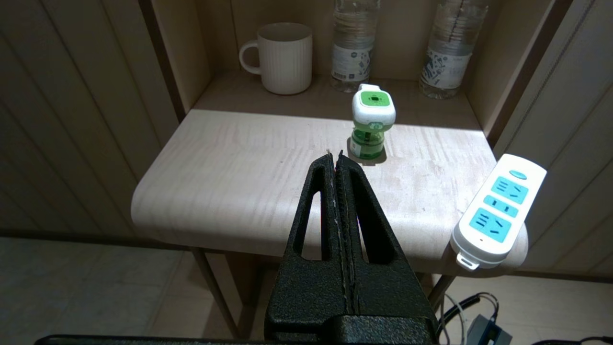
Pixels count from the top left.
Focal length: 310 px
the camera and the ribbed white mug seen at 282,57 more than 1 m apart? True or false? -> False
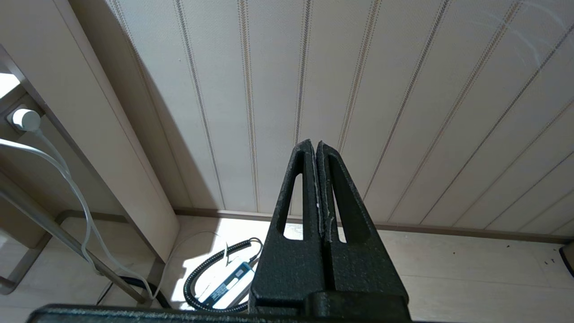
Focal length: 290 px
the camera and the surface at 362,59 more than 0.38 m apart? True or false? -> True
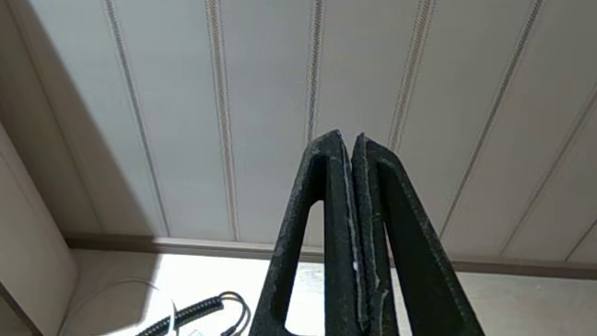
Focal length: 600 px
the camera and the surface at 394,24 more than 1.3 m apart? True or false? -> False
